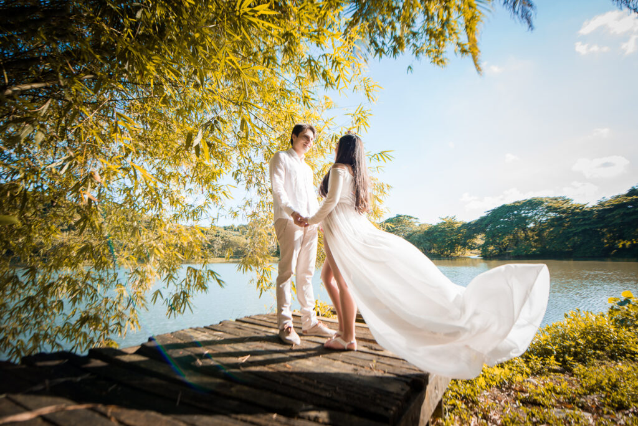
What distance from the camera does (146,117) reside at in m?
2.12

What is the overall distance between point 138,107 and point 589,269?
1526 centimetres

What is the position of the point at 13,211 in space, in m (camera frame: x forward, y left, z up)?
(1.98, 2.23, 0.01)

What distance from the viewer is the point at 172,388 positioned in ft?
3.77

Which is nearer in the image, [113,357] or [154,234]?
[113,357]

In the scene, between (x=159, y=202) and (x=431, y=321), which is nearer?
(x=431, y=321)

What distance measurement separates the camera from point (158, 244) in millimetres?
2074

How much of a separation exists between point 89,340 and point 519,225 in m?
25.7

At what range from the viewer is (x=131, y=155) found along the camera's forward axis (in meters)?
2.24

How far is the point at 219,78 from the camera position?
1.62 m

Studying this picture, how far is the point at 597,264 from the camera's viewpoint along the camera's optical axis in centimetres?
1301

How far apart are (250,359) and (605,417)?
2725 millimetres

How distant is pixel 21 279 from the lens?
2424mm

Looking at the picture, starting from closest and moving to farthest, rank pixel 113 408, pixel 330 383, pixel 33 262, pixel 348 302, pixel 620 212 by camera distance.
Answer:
pixel 113 408
pixel 330 383
pixel 348 302
pixel 33 262
pixel 620 212

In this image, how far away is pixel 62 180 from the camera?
6.89ft

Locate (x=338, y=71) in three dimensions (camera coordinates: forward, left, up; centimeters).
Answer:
(209, -15, 109)

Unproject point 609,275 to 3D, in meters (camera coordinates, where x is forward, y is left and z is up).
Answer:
(9.32, -9.97, -2.15)

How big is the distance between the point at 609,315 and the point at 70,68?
22.2 feet

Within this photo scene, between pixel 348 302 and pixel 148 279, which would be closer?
pixel 348 302

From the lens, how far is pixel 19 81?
2059 mm

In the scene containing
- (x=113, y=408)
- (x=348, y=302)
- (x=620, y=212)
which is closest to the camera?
(x=113, y=408)

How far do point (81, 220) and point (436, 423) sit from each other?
299 cm

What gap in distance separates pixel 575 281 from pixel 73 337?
12.0 metres
